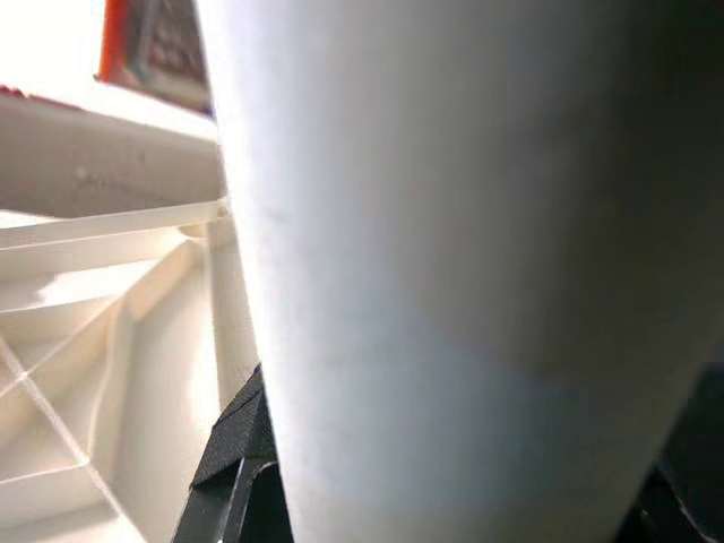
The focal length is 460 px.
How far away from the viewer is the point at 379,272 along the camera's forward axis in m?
0.072

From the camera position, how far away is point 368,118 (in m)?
0.066

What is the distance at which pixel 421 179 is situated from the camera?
0.067m

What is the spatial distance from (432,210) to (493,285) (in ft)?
0.050

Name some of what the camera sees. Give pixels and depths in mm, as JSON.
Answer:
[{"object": "leg", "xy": [453, 249], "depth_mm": 70}]

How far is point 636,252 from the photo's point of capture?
0.072 metres

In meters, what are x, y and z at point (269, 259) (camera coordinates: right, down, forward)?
(-0.017, -0.001, 0.082)

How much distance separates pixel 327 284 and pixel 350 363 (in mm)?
14

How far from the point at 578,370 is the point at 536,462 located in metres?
0.019

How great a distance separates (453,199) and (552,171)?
15 mm

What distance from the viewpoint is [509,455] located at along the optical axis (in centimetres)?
8.0

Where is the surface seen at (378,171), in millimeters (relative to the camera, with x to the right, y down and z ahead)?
(2, -14, 68)

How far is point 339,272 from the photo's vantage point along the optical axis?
0.075m

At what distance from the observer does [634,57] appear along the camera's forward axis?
6.5 centimetres

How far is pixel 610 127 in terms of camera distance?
66 millimetres
